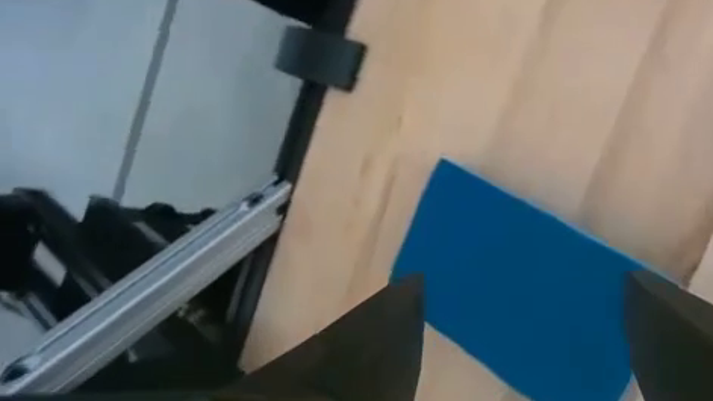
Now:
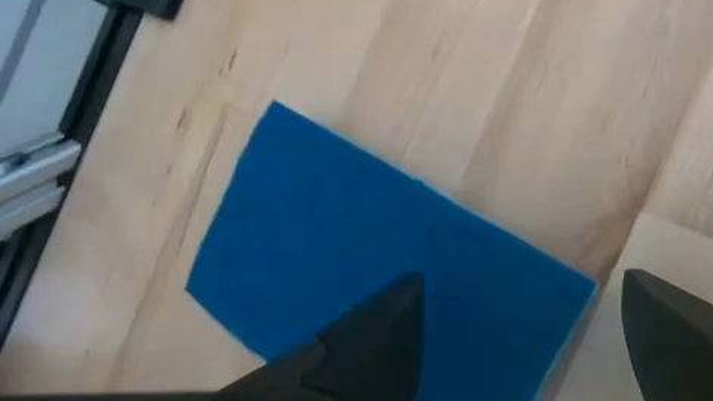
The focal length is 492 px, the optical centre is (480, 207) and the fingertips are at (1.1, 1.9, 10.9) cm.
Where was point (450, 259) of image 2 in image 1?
[574, 269]
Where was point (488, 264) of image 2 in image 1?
[602, 272]
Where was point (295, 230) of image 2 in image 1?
[463, 252]
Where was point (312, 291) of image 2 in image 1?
[477, 295]
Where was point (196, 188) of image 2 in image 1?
[378, 217]
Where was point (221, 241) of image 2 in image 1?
[411, 262]
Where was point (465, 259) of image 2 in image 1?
[585, 269]
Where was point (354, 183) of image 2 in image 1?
[502, 216]
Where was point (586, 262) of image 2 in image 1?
[674, 270]
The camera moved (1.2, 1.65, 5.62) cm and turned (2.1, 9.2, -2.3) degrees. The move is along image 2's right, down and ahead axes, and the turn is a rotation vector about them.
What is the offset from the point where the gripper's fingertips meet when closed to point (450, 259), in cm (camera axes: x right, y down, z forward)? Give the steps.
Match in image 1: (574, 269)
Lens distortion: small
Corrected for the turn = (574, 269) rotated by (-2.1, -9.2, 2.3) degrees = (491, 288)
Shift in x = 491 - 450 = 41 px
Pixels from centre = 491 - 480 = 11 px
Depth = (focal length * move right - pixels from centre * move ahead) / shift = (492 * 1.2 - 11 * 5.62) / 41 = (590.4 - 61.82) / 41 = 528.58 / 41 = 12.9 cm
Right of the camera = (x - centre x) * depth / focal length = (450 - 480) * 12.9 / 492 = -0.8 cm
Down from the camera = (y - centre y) * depth / focal length = (259 - 207) * 12.9 / 492 = 1.4 cm
From the fingertips = (right, down, depth) - fingertips = (-0.8, 1.4, 12.9) - (1.1, 1.9, 10.9) = (-1.9, -0.5, 2.0) cm
Would the fingertips close on that exact spot? no
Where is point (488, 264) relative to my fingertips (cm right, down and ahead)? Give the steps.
Match in image 1: (602, 272)
Lens distortion: small
Corrected for the turn = (602, 272) rotated by (-2.1, -9.2, 2.3) degrees = (518, 292)
Shift in x = 518 - 488 = 30 px
Pixels from centre = 518 - 480 = 38 px
Depth = (focal length * move right - pixels from centre * move ahead) / shift = (492 * 1.2 - 38 * 5.62) / 30 = (590.4 - 213.56) / 30 = 376.84 / 30 = 12.6 cm
Right of the camera = (x - centre x) * depth / focal length = (488 - 480) * 12.6 / 492 = 0.2 cm
Down from the camera = (y - centre y) * depth / focal length = (264 - 207) * 12.6 / 492 = 1.5 cm
From the fingertips = (right, down, depth) - fingertips = (0.2, 1.5, 12.6) - (1.1, 1.9, 10.9) = (-0.9, -0.4, 1.7) cm
Would the fingertips close on that exact spot? no
